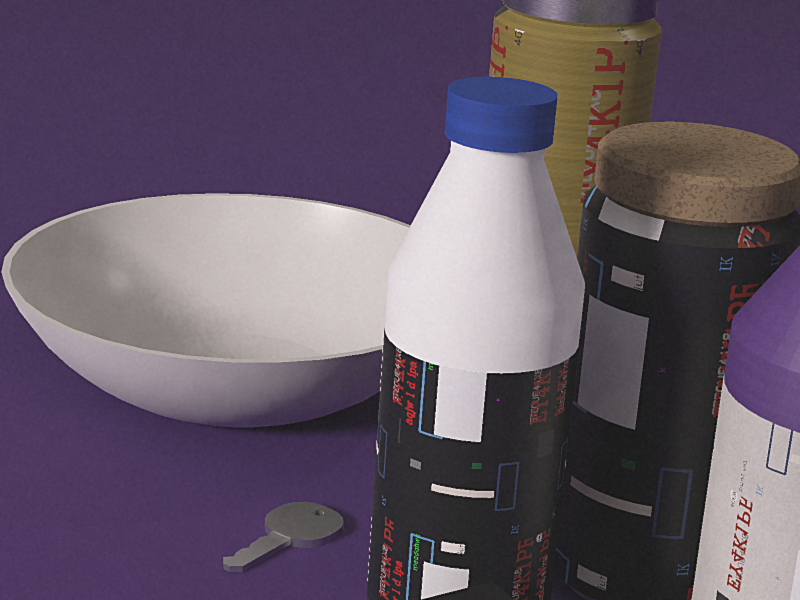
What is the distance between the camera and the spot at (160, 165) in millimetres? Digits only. 983
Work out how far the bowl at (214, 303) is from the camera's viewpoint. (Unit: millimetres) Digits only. 769
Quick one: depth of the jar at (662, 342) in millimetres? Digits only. 529
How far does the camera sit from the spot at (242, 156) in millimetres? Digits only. 1008
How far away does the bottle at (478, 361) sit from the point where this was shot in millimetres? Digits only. 480
